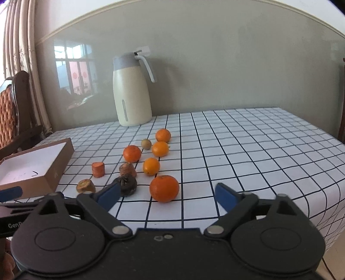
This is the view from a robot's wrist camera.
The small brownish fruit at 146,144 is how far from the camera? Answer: 38.4 cm
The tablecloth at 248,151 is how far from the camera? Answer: 32.5 cm
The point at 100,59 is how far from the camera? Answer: 60.1 cm
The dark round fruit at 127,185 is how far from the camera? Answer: 24.1 cm
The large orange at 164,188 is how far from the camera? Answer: 21.6 cm
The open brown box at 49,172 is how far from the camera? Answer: 26.2 cm
